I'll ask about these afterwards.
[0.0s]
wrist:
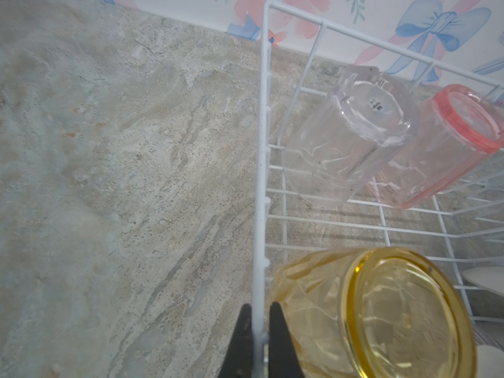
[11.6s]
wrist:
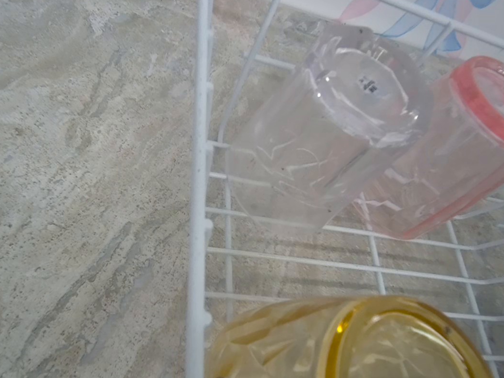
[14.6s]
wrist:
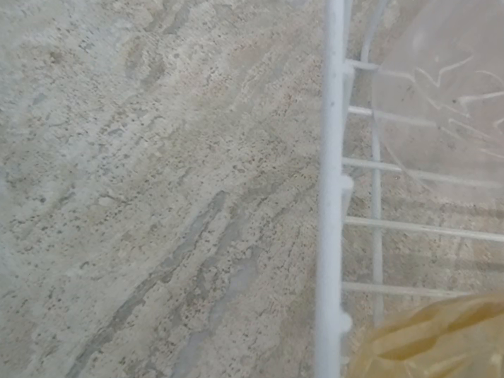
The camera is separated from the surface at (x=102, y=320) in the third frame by 19 centimeters.
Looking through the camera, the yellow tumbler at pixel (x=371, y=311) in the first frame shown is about 9 centimeters away.
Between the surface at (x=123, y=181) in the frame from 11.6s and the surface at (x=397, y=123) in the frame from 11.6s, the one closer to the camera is the surface at (x=397, y=123) in the frame from 11.6s.
